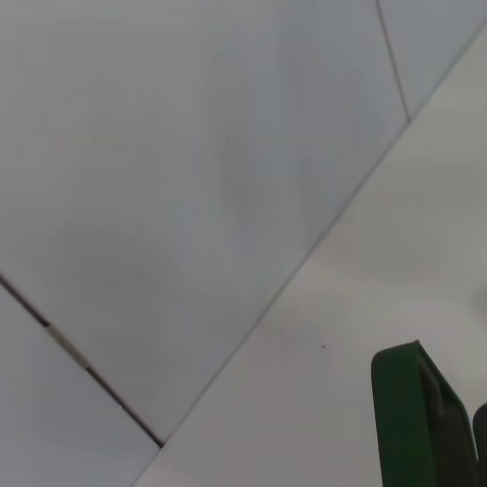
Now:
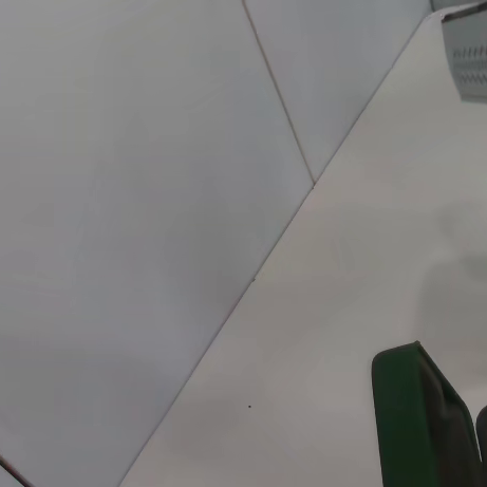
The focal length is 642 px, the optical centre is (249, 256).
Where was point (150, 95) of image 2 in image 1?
[252, 27]
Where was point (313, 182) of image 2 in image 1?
[407, 119]
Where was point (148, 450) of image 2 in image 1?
[223, 373]
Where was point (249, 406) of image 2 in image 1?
[322, 344]
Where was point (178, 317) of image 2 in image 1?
[259, 251]
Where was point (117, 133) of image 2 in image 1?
[217, 67]
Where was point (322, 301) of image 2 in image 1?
[405, 248]
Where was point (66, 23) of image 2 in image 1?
out of view
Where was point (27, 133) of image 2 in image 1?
[132, 67]
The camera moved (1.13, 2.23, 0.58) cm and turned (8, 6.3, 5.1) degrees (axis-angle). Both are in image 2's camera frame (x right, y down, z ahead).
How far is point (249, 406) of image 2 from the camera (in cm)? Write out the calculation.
Same point in image 1: (322, 344)
Lens distortion: small
Without the rotation = (322, 344) rotated by (-8, -6.3, -5.1) degrees = (264, 433)
Parallax in y = 433 - 406 = 27 px
Pixels from centre = 433 - 256 = 177 px
Depth = (focal length * move down - pixels from centre * move ahead) / parallax = (642 * 2.23 - 177 * 0.58) / 27 = (1431.66 - 102.66) / 27 = 1329 / 27 = 49.2 cm
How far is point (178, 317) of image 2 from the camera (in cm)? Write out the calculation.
Same point in image 1: (259, 251)
Lens distortion: small
Without the rotation = (259, 251) rotated by (-8, -6.3, -5.1) degrees = (192, 344)
Parallax in y = 344 - 317 = 27 px
Pixels from centre = 344 - 256 = 88 px
Depth = (focal length * move down - pixels from centre * move ahead) / parallax = (642 * 2.23 - 88 * 0.58) / 27 = (1431.66 - 51.04) / 27 = 1380.62 / 27 = 51.1 cm
